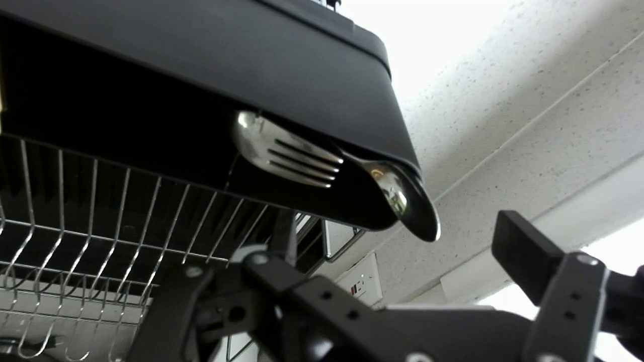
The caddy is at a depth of 0.196 metres.
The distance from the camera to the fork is 0.167 metres.
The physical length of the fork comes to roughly 0.052 metres.
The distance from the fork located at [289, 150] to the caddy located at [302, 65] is 0.056 metres.
